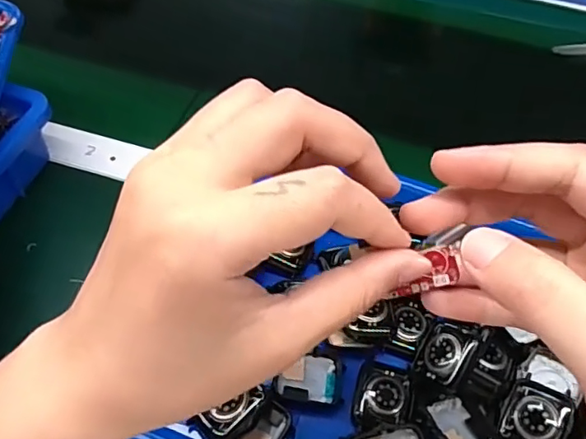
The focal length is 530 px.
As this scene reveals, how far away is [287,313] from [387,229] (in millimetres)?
39

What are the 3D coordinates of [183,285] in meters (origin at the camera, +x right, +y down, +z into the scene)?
(-0.028, 0.017, 0.135)

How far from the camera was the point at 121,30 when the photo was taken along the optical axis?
1.521 m

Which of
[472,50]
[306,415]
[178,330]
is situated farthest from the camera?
[472,50]

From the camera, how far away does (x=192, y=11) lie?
1581 mm

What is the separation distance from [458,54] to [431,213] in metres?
0.966

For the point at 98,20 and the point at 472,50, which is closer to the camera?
the point at 472,50

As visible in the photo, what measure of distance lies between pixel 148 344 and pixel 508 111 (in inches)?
41.57

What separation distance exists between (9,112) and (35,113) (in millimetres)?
18

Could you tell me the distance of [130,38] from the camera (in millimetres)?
1542

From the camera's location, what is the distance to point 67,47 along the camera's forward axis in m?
1.474

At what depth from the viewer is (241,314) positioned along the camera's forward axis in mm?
153

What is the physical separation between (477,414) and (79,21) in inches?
58.06

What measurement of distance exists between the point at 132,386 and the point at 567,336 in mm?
121

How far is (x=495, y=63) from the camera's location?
1.021 meters

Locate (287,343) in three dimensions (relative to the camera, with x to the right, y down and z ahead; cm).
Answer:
(-0.2, 3.7, 16.0)

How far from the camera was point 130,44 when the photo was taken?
5.096 feet

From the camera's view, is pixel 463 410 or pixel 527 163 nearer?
pixel 527 163

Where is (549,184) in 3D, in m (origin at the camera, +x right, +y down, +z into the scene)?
(0.078, -0.011, 0.161)

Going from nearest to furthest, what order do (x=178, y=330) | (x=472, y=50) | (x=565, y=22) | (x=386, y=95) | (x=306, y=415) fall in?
(x=178, y=330) → (x=306, y=415) → (x=565, y=22) → (x=472, y=50) → (x=386, y=95)

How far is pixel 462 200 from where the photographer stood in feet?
0.586

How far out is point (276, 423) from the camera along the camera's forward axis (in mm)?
318

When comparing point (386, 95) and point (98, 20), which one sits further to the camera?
point (98, 20)
